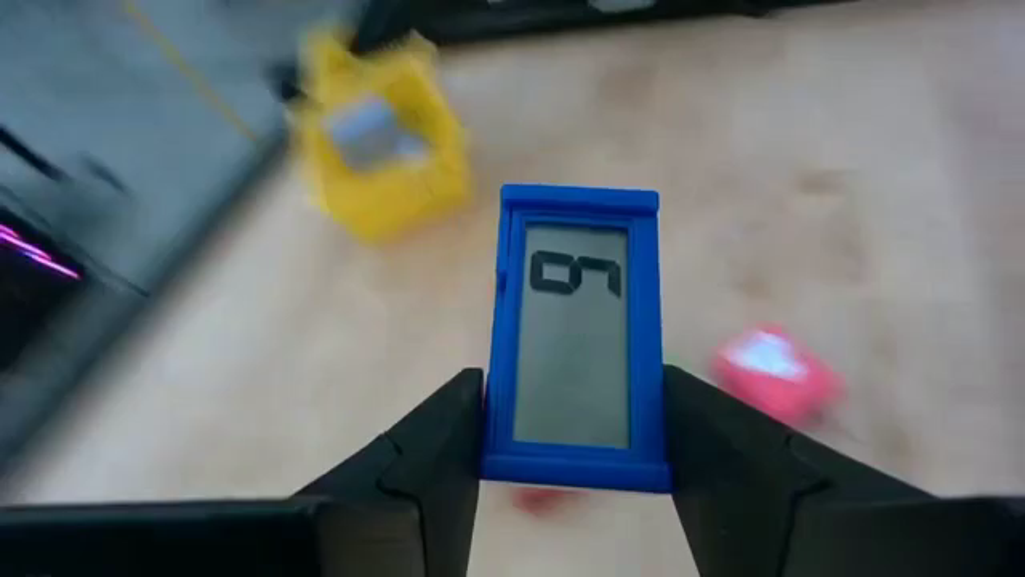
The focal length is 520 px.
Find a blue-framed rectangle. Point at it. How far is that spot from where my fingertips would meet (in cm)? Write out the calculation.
Where the fingertips would meet: at (564, 384), depth: about 11.0 cm
Blue-framed rectangle: at (628, 467), depth: about 8.8 cm
Ahead = object depth - fingertip depth = 8.8 - 11.0 = -2.2 cm
Right of the fingertips: about 0.9 cm
Down from the fingertips: about 1.0 cm
Straight-line distance = sqrt(ahead^2 + right^2 + down^2) = sqrt((-2.2)^2 + 0.9^2 + 1.0^2) = 2.6 cm
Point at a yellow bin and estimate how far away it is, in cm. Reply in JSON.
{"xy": [381, 199], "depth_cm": 36.5}
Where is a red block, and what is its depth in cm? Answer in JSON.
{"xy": [771, 374], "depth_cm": 21.4}
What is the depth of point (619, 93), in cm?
42.5
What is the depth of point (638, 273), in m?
0.10
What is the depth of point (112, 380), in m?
0.38
